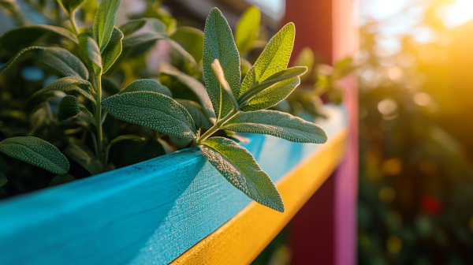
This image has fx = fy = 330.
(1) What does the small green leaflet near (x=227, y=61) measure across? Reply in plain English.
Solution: Around 0.8 in, I'd say.
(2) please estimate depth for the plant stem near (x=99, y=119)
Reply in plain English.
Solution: The camera is 7.2 in from the plant stem near (x=99, y=119).
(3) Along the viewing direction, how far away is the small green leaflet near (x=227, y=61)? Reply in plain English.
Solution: Approximately 7.2 in.
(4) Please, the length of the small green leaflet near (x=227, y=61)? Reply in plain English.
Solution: It comes to about 2.3 in.
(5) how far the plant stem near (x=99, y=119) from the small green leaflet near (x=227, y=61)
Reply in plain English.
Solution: Around 3.1 in, point to point.
